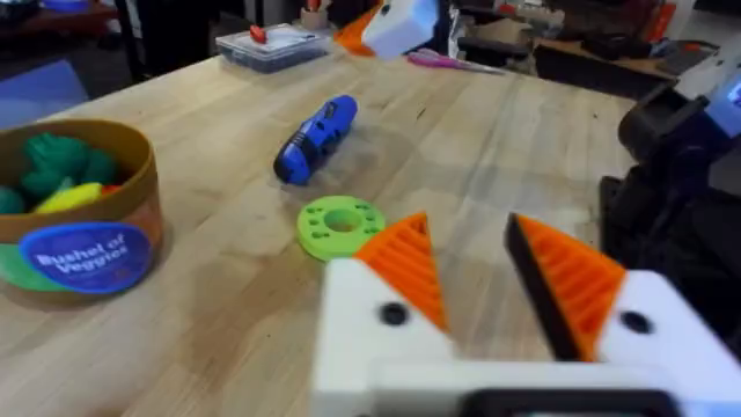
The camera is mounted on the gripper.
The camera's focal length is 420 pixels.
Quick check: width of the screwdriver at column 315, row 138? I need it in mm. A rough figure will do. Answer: 51 millimetres.
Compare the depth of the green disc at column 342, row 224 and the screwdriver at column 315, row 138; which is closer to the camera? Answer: The green disc.
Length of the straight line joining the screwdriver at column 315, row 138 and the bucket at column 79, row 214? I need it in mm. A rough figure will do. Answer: 283 millimetres.
